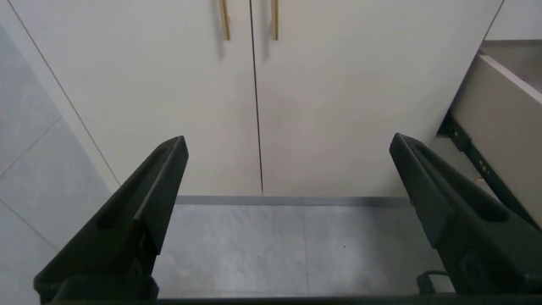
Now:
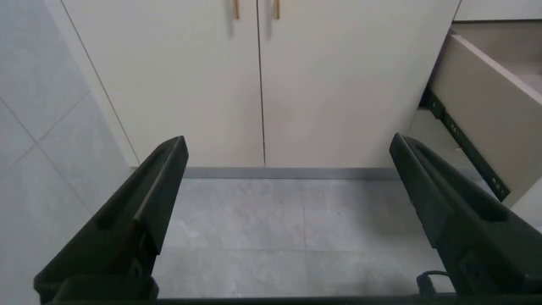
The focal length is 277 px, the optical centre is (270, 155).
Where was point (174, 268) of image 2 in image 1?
out of view
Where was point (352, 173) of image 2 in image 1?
[360, 199]
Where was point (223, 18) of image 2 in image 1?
[212, 38]
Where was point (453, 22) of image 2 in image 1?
[484, 41]
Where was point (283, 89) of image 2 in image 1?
[282, 116]
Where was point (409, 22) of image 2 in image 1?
[431, 42]
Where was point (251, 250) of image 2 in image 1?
[247, 292]
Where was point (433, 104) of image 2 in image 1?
[455, 133]
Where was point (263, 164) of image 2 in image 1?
[261, 193]
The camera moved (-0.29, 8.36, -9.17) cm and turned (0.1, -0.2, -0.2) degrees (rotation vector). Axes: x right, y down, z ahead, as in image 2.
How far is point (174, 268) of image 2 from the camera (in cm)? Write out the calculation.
Same point in image 1: out of view, so can't triangulate
Depth ≈ 79.5 cm
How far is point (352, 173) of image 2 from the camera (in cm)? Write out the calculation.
Same point in image 1: (360, 199)
Lens distortion: small
Corrected for the turn = (360, 199) rotated by (-0.1, 0.2, 0.2) degrees = (361, 200)
Parallax in y = 200 − 173 = 27 px
Pixels from centre = 200 − 155 = 45 px
Depth = (focal length × move down − pixels from centre × move ahead) / parallax = (277 × 8.36 − 45 × (-9.17)) / 27 = (2315.72 − (-412.65)) / 27 = 2728.37 / 27 = 101.1 cm
